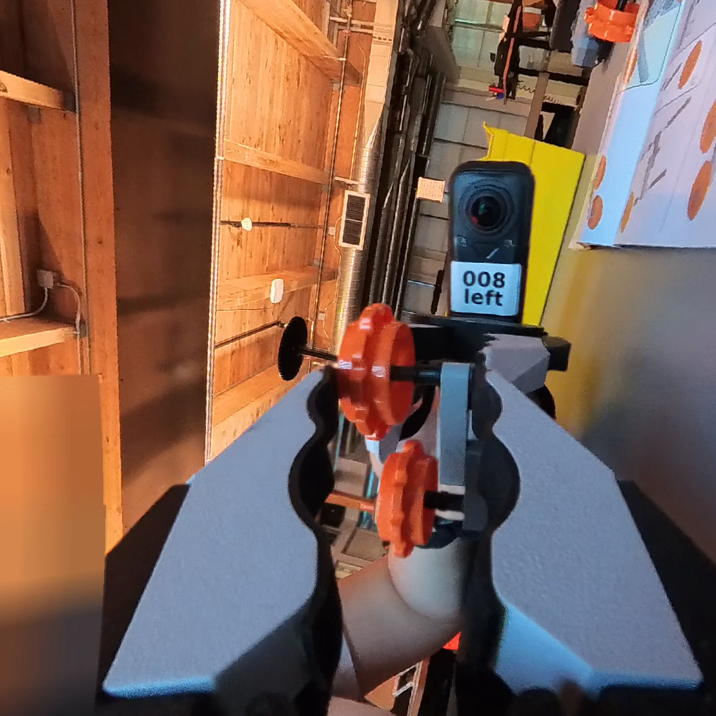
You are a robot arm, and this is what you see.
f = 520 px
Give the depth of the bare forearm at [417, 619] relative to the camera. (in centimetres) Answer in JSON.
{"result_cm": 38.4}
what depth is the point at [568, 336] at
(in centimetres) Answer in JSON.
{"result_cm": 34.3}
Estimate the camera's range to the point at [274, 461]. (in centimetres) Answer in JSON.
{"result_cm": 10.0}
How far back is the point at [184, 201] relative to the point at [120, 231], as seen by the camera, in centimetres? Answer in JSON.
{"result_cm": 51.7}
